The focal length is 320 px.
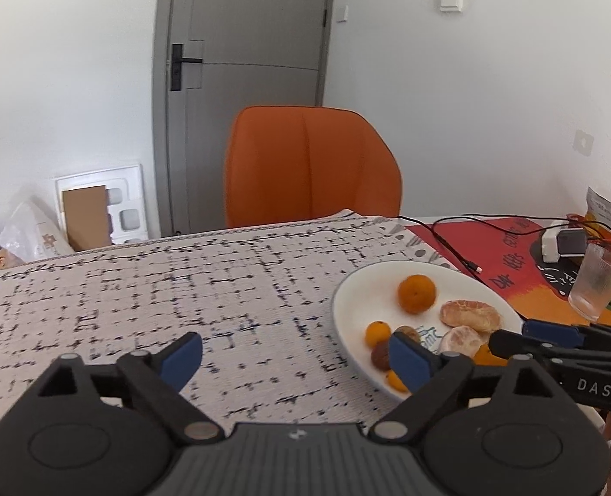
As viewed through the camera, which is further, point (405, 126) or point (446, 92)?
point (405, 126)

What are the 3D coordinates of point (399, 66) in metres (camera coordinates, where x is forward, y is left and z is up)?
(1.097, -0.373, 0.719)

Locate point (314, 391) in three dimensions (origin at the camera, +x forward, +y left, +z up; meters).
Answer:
(0.242, -0.008, -0.115)

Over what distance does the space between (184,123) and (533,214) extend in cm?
148.3

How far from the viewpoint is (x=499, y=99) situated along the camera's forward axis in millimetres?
752

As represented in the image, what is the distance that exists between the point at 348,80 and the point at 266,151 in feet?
3.267

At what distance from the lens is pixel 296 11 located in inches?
52.76

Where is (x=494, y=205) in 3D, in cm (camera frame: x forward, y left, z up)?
(85.8, -57.4, 13.5)

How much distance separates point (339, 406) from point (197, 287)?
197 mm

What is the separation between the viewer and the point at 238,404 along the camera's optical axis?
0.221 metres

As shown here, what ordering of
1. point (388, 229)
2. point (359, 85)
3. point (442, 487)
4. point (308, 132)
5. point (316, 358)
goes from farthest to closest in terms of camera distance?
point (359, 85) → point (308, 132) → point (388, 229) → point (316, 358) → point (442, 487)

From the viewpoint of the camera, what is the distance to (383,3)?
1.055m

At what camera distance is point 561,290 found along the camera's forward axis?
42.6 cm

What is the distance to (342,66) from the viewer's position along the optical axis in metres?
1.435

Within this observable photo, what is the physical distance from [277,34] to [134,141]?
34.93 inches

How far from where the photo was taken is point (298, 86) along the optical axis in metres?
1.563

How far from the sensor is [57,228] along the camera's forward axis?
3.971 ft

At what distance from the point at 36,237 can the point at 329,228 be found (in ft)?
4.543

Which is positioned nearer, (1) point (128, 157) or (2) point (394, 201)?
(2) point (394, 201)

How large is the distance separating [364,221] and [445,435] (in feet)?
1.621

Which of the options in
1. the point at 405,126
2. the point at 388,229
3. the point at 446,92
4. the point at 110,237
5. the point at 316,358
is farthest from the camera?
the point at 110,237

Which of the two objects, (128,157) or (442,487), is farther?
(128,157)

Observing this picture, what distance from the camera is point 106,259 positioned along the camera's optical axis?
1.195 ft
